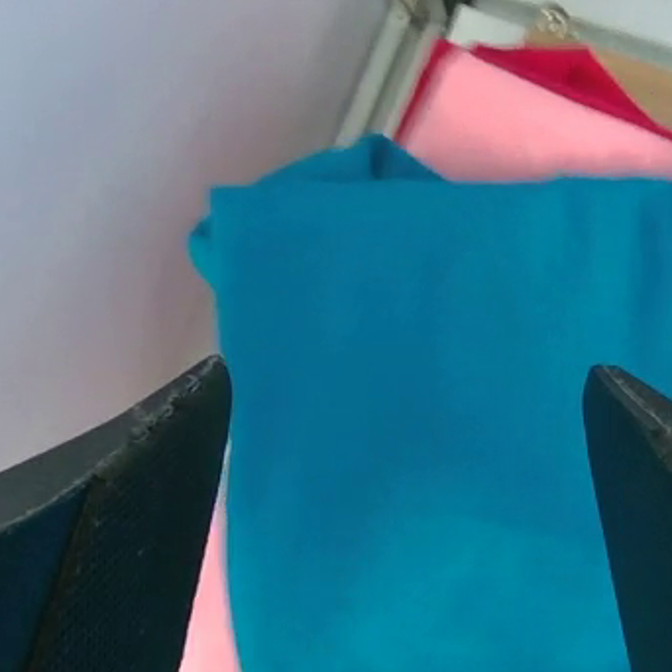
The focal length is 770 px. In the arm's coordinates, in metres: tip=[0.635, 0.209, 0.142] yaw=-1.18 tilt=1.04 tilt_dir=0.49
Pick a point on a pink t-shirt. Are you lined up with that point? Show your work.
Pink t-shirt: pixel (529, 142)
Where the gripper would land if lowered straight down: (440, 386)
Gap right in the picture ~ 0.022 m
Gap up in the picture ~ 0.069 m
Picture right, in the arm's axes = (cos(yaw), sin(yaw)) = (cos(-1.18), sin(-1.18)) = (0.381, -0.925)
Picture up, in the arm's axes = (-sin(yaw), cos(yaw)) = (0.925, 0.381)
Move = gap right * picture right + gap up * picture up = 0.022 * (0.381, -0.925) + 0.069 * (0.925, 0.381) = (0.072, 0.006) m
Goal = tip + move = (0.635, 0.209) + (0.072, 0.006) = (0.707, 0.215) m
Distance to move = sqrt(0.072**2 + 0.006**2) = 0.072 m
Lined up (within 0.02 m)? 0.072 >= 0.02, so no
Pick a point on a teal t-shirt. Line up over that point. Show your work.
Teal t-shirt: pixel (431, 401)
Where the gripper would land if lowered straight down: (440, 386)
Gap right in the picture ~ -0.002 m
Gap up in the picture ~ -0.003 m
Picture right, in the arm's axes = (cos(yaw), sin(yaw)) = (cos(-1.18), sin(-1.18)) = (0.381, -0.925)
Picture up, in the arm's axes = (-sin(yaw), cos(yaw)) = (0.925, 0.381)
Move = gap right * picture right + gap up * picture up = -0.002 * (0.381, -0.925) + (-0.003) * (0.925, 0.381) = (-0.004, 0.001) m
Goal = tip + move = (0.635, 0.209) + (-0.004, 0.001) = (0.631, 0.210) m
Distance to move = sqrt((-0.004)**2 + 0.001**2) = 0.004 m
Lined up already (within 0.02 m)? 0.004 < 0.02, so yes
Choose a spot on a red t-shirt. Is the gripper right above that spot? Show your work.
Red t-shirt: pixel (574, 75)
Where the gripper would land if lowered straight down: (440, 386)
Gap right in the picture ~ 0.036 m
Gap up in the picture ~ 0.099 m
Picture right, in the arm's axes = (cos(yaw), sin(yaw)) = (cos(-1.18), sin(-1.18)) = (0.381, -0.925)
Picture up, in the arm's axes = (-sin(yaw), cos(yaw)) = (0.925, 0.381)
Move = gap right * picture right + gap up * picture up = 0.036 * (0.381, -0.925) + 0.099 * (0.925, 0.381) = (0.105, 0.004) m
Goal = tip + move = (0.635, 0.209) + (0.105, 0.004) = (0.740, 0.213) m
Distance to move = sqrt(0.105**2 + 0.004**2) = 0.105 m
Lined up (within 0.02 m)? 0.105 >= 0.02, so no
